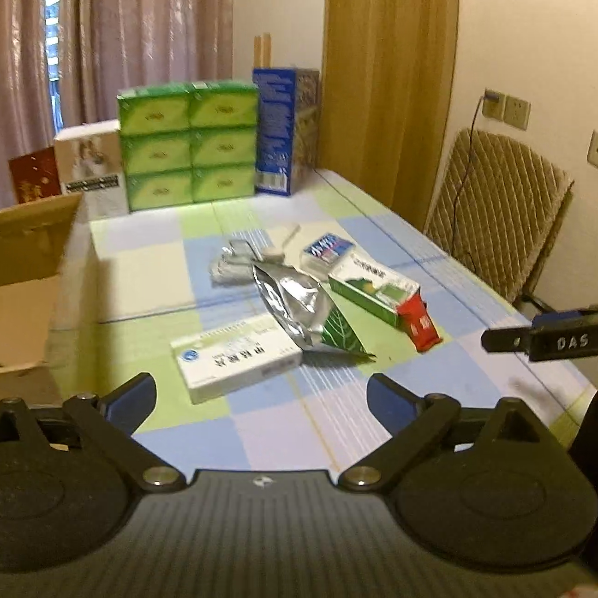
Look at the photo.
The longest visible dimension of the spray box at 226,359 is 4.6 inches.
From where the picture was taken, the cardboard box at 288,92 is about 23.0 inches away.
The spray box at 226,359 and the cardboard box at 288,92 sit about 20.6 inches from each other.
